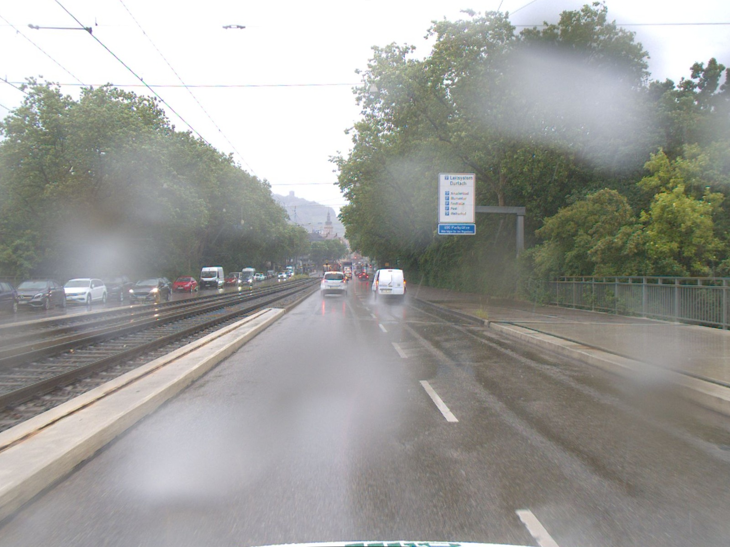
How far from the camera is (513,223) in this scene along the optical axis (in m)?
40.9

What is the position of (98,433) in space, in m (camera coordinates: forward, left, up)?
(6.20, 2.24, -1.28)

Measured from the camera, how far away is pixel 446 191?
38.5m

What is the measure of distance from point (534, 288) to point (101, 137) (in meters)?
34.7

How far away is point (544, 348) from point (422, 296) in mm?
22775

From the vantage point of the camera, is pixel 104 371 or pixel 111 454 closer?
pixel 111 454

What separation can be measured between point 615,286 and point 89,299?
94.9ft

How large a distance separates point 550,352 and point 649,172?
1946 centimetres

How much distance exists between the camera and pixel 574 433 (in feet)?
23.8

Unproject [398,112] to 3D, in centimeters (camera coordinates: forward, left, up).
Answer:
(4063, -186, 846)

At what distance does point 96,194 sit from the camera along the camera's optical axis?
57.1m

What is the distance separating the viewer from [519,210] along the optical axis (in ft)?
127

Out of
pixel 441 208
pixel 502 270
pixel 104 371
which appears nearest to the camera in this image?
pixel 104 371

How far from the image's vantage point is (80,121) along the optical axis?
180ft

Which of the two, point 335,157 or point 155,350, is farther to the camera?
point 335,157

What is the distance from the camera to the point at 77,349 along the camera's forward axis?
13748mm

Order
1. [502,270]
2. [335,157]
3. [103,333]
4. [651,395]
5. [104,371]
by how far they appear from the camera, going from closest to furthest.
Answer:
[651,395] < [104,371] < [103,333] < [502,270] < [335,157]

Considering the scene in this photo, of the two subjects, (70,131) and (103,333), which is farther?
(70,131)

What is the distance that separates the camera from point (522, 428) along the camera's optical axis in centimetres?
740

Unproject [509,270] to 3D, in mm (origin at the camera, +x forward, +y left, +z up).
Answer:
(39902, -7815, 150)

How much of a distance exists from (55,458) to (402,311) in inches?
1345

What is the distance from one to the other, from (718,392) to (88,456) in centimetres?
707

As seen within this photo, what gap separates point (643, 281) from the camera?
79.5 ft
